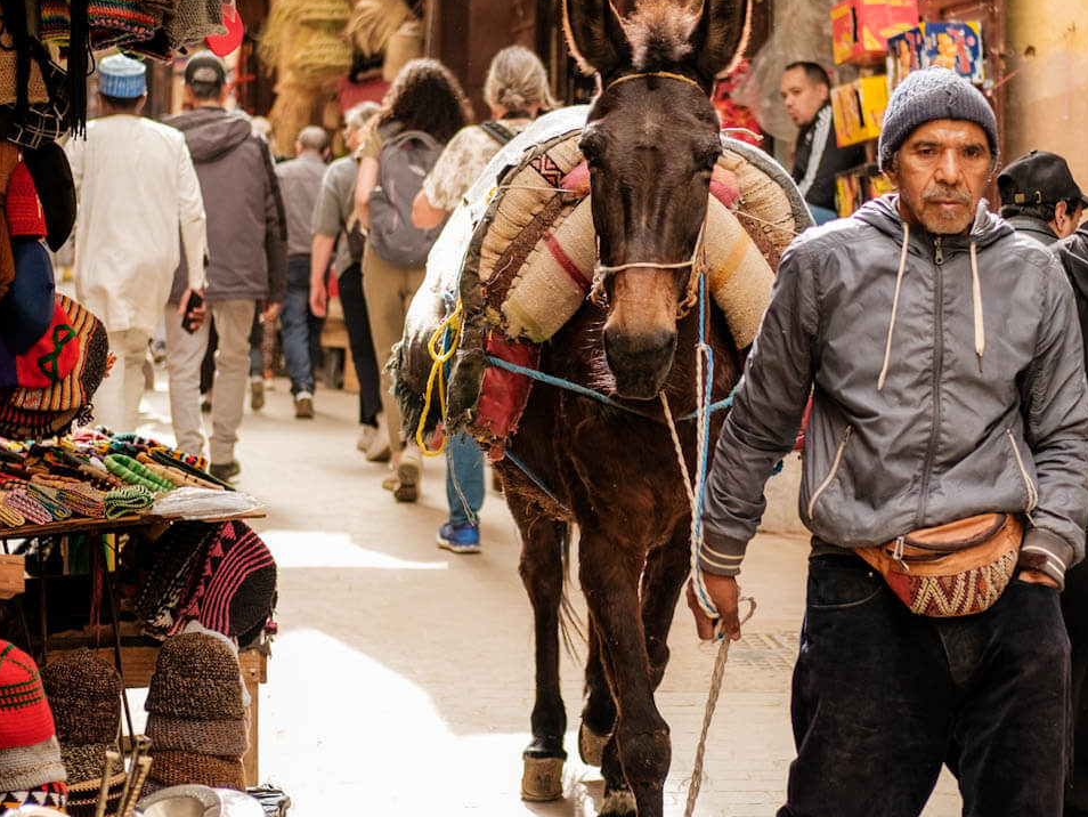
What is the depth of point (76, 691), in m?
3.84
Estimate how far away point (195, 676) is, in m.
4.01
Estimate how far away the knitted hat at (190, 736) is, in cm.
395.5
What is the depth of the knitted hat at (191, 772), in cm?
391.6
